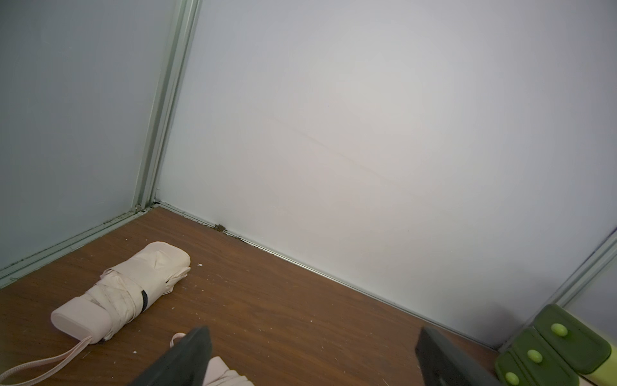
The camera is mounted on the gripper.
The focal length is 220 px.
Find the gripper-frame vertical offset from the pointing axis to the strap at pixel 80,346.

Shift 12.2 cm down.

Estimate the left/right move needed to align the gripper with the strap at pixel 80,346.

My estimate is 22.8 cm to the left.

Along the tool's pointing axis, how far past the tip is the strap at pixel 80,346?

Close to 7.2 cm.

